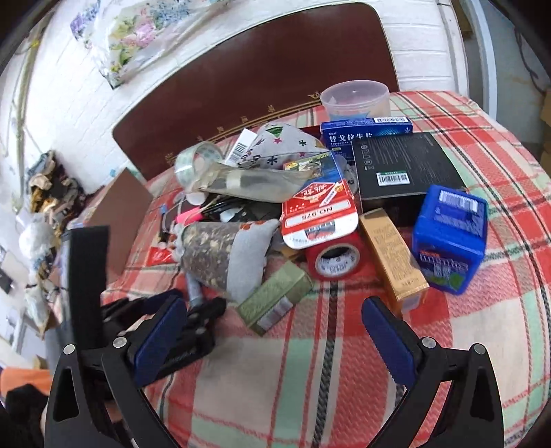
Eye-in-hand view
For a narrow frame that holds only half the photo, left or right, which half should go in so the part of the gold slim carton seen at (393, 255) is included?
right
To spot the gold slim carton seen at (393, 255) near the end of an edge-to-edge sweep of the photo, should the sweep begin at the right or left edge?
left
